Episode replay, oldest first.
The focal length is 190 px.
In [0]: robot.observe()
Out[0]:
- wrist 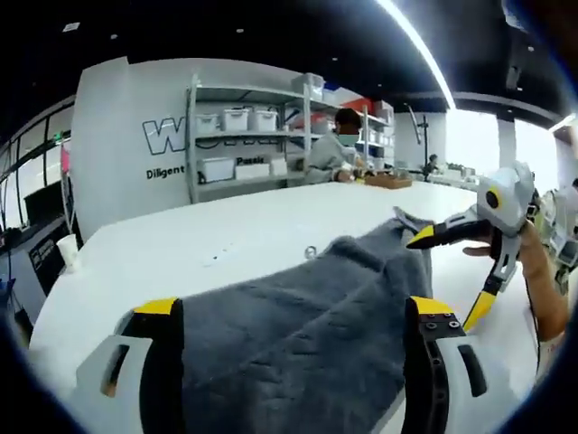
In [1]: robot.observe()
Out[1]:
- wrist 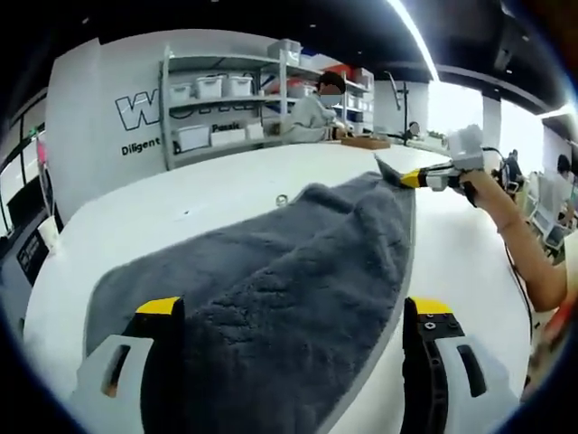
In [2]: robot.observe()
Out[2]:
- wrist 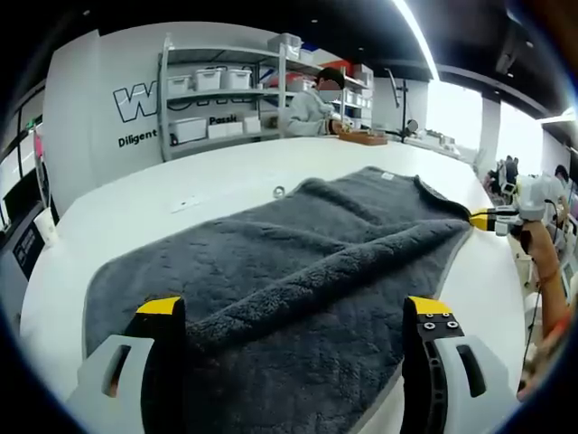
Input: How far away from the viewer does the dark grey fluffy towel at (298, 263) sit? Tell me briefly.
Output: Roughly 0.20 m.
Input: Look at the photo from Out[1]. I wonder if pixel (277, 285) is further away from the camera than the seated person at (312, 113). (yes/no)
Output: no
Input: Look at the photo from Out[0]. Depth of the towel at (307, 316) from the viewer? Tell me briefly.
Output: Close to 0.21 m.
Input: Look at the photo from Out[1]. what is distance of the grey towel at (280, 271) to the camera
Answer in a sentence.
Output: It's 0.18 m away.
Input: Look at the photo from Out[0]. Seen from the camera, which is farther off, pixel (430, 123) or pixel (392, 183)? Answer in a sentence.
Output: Pixel (430, 123) is more distant.
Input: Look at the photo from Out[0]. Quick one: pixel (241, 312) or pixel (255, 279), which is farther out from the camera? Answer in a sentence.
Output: I think pixel (255, 279).
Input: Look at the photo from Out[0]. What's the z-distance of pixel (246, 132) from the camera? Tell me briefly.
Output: Estimated at 1.92 m.
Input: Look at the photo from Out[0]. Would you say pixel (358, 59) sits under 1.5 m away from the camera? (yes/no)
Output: no
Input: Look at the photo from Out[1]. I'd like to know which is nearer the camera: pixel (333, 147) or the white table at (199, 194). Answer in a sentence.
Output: It's the white table at (199, 194).
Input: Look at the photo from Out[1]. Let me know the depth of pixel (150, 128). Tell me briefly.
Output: Maybe 1.70 m.
